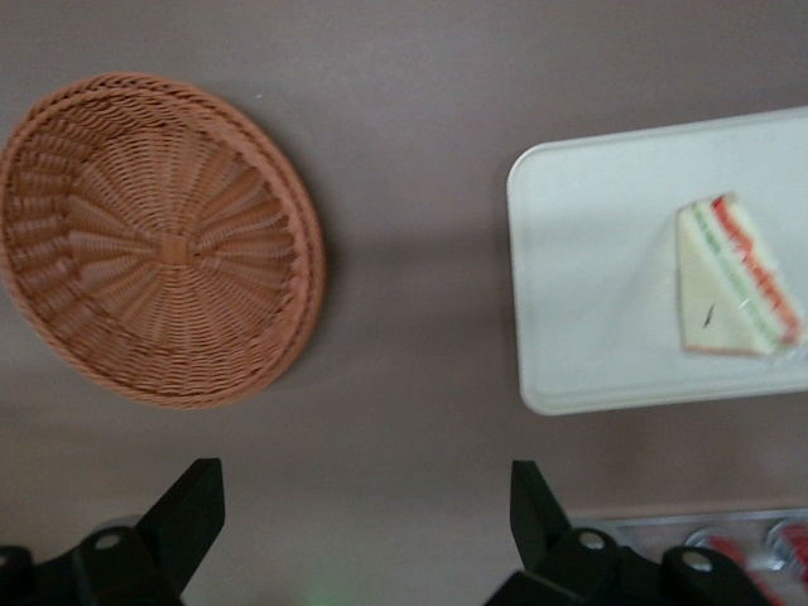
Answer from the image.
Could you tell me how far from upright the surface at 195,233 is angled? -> 88°
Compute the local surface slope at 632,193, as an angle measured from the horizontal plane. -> 0°
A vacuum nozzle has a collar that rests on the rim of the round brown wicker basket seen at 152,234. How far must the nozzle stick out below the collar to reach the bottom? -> 4.7 centimetres
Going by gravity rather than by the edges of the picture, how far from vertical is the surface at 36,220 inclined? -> 32°
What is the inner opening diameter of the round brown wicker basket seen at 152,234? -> 27.2 centimetres
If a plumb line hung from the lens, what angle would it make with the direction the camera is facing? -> 18°
